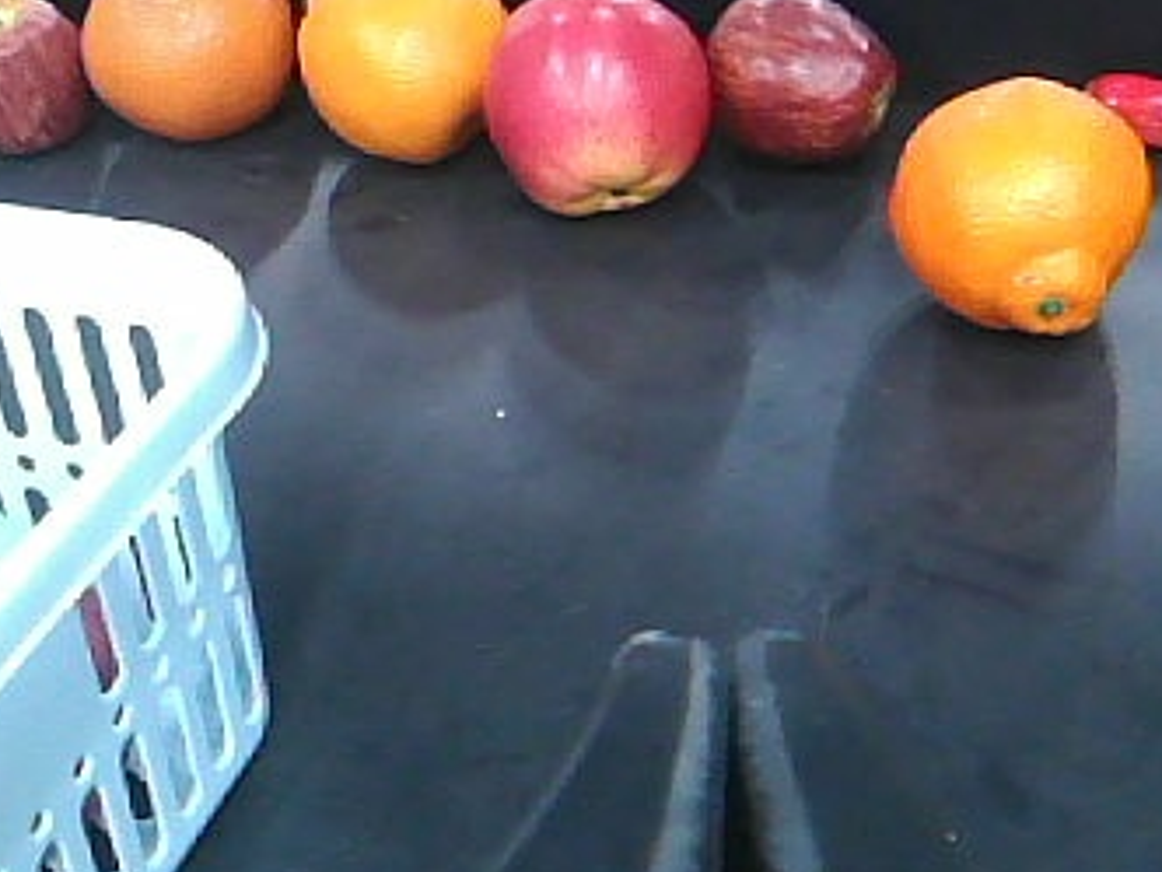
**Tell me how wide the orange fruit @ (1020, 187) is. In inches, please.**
3.4in.

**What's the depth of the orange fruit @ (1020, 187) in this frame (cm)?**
59.6cm.

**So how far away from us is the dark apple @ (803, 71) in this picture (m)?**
0.708m.

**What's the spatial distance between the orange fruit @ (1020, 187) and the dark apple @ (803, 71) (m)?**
0.143m.

